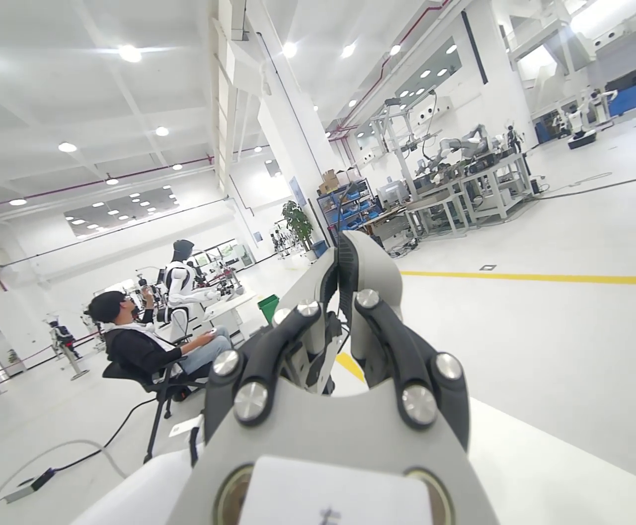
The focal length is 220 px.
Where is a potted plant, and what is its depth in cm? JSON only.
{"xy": [294, 216], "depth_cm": 514.6}
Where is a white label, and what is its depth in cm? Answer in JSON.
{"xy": [288, 491], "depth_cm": 4.4}
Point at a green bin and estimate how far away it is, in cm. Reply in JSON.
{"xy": [268, 305], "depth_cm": 249.5}
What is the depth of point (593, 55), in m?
4.54
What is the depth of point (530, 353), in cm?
123.5
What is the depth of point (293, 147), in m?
4.34
